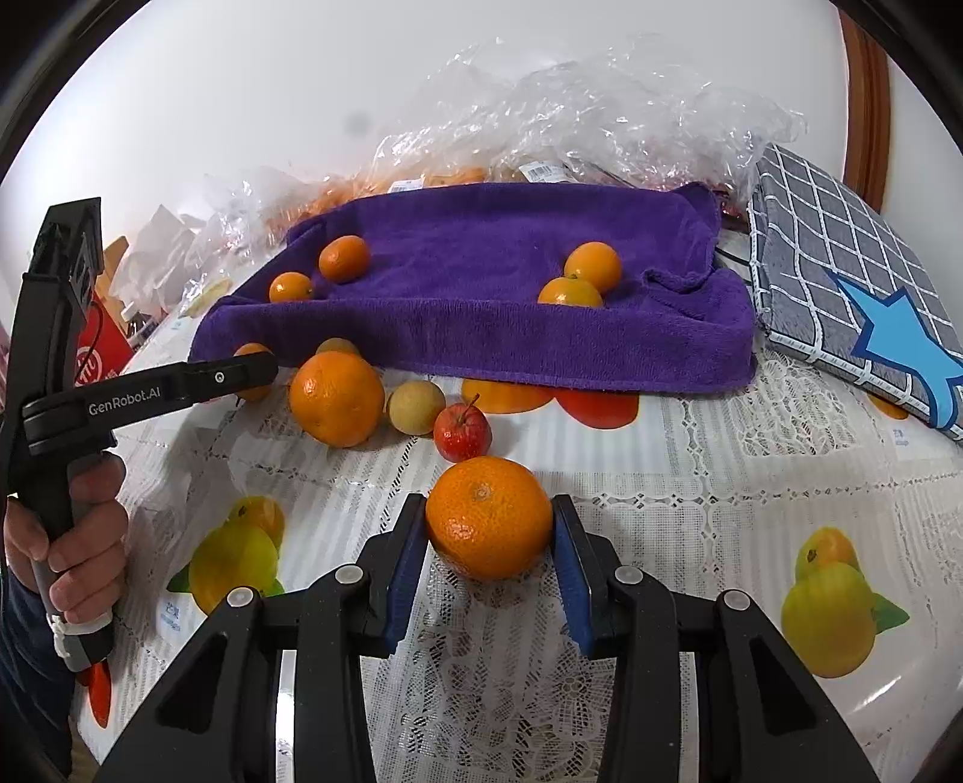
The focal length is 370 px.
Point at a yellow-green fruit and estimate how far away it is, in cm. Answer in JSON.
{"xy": [416, 403], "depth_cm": 15.1}
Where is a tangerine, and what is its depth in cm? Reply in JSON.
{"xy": [486, 509], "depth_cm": 10.1}
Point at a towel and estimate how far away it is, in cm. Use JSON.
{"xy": [463, 259], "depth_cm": 25.9}
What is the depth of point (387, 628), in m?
0.07
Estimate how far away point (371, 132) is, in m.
0.40
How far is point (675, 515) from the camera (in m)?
0.12
